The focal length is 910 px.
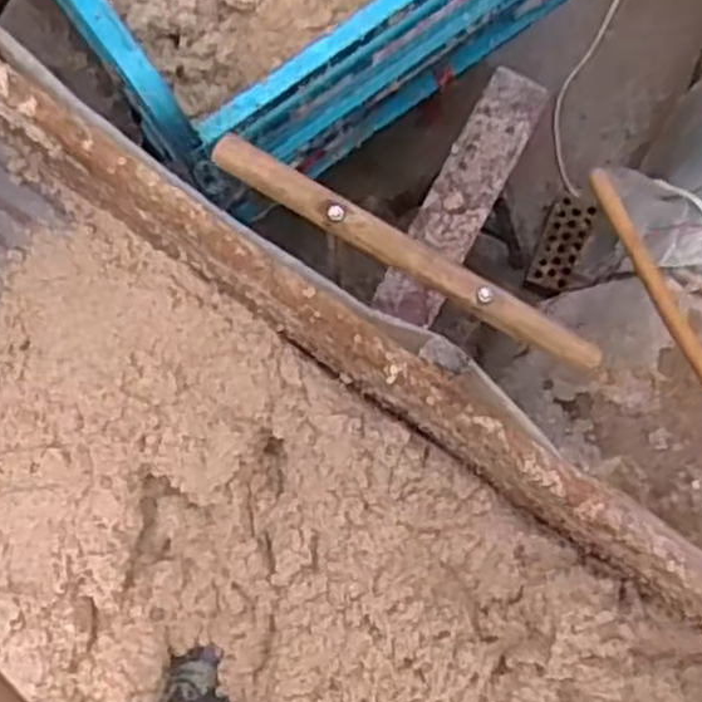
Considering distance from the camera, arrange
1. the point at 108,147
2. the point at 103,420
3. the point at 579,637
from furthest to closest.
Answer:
the point at 103,420 > the point at 579,637 > the point at 108,147

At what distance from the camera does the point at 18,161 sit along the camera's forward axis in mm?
1349

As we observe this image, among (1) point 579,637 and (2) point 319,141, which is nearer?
(1) point 579,637

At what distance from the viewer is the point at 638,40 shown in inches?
95.86

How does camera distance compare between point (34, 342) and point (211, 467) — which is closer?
point (211, 467)

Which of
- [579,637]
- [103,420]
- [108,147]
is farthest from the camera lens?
[103,420]

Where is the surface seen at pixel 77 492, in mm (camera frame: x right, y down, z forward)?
(-369, 192, 1216)

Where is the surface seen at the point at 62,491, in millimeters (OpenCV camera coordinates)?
(-391, 191, 1223)

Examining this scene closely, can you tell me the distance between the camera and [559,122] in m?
2.352

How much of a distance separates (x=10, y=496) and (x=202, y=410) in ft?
0.994

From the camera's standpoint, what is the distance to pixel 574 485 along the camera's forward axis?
0.903 m

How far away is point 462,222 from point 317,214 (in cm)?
96.2

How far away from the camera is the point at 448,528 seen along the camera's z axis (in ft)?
3.837

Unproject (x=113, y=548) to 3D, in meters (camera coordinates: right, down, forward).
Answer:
(-0.317, 0.264, 1.203)

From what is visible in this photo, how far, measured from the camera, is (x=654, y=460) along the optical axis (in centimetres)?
147.5

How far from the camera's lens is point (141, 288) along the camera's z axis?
1.295 metres

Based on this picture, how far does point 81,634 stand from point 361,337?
58.1cm

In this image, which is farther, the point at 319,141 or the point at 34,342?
the point at 319,141

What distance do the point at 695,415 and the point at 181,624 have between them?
0.880 m

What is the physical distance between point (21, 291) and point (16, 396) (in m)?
0.157

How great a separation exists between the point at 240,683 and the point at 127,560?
0.223 metres

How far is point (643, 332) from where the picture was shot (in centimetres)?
150.7

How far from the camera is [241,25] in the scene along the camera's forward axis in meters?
1.527
